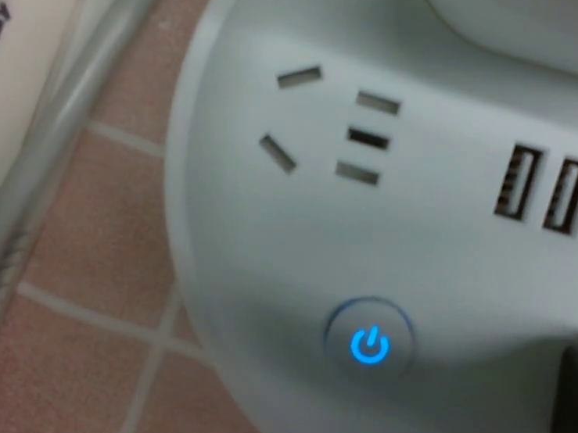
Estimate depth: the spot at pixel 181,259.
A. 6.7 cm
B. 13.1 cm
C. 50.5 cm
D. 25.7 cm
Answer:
B
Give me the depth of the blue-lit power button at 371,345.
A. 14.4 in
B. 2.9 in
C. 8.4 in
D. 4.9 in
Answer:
D
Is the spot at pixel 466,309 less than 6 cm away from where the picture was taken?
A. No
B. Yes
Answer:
A
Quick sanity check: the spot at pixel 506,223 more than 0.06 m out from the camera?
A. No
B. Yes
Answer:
B
